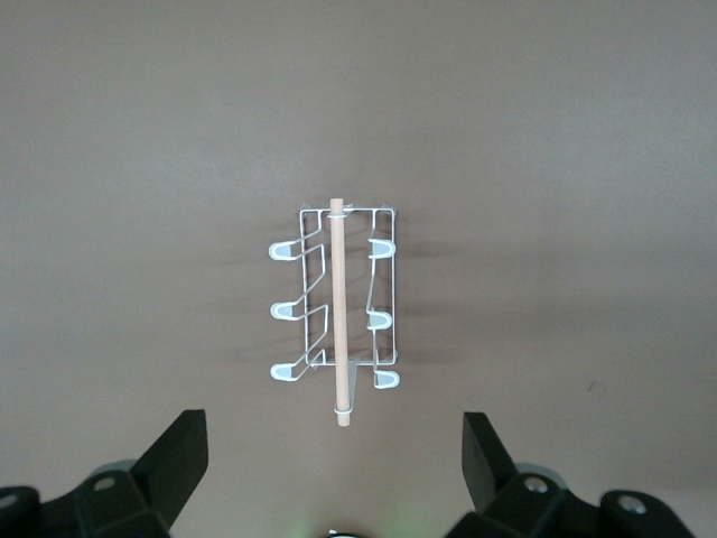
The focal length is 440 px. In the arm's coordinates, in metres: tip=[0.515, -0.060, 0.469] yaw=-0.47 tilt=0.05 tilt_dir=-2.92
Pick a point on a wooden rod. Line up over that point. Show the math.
Wooden rod: at (337, 202)
Spot straight below the gripper: (368, 277)
Gap right in the picture ≈ -0.024 m
Gap up in the picture ≈ 0.101 m
Picture right, in the arm's axes = (cos(yaw), sin(yaw)) = (cos(-0.47), sin(-0.47)) = (0.892, -0.453)
Picture up, in the arm's axes = (-sin(yaw), cos(yaw)) = (0.453, 0.892)
Move = gap right * picture right + gap up * picture up = -0.024 * (0.892, -0.453) + 0.101 * (0.453, 0.892) = (0.024, 0.101) m
New position = tip + move = (0.515, -0.060) + (0.024, 0.101) = (0.539, 0.041) m
Length of the move = sqrt(0.024^2 + 0.101^2) = 0.104 m
Lined up to begin with (within 0.02 m)? 0.104 >= 0.02, so no
